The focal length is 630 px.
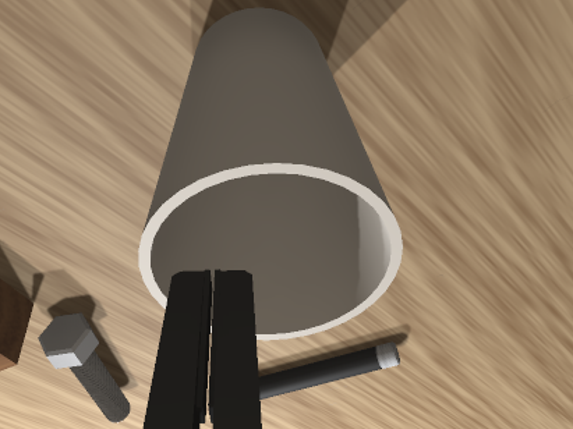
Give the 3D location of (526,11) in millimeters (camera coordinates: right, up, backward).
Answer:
(86, 73, -229)

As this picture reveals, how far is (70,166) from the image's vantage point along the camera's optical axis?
263 millimetres

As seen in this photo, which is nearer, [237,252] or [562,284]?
[237,252]

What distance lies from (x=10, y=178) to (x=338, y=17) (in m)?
0.152

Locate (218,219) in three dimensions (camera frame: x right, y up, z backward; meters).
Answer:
(-0.023, -0.002, -0.210)

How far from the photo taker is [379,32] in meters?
0.230

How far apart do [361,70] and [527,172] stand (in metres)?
0.096

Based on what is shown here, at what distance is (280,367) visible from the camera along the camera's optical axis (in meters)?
0.381

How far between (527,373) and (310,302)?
268mm

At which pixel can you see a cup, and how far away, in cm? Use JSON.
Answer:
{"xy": [273, 220], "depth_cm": 21.7}

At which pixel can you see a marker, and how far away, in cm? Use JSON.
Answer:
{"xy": [329, 369], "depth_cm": 36.8}

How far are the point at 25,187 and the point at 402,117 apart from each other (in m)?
0.162

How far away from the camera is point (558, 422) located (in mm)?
455

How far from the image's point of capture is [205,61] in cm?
20.0

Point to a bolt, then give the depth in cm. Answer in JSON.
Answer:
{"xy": [77, 354], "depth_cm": 31.7}

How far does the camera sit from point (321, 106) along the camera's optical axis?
172 millimetres

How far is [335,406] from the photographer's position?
41.9 centimetres

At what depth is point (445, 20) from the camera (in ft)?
0.750
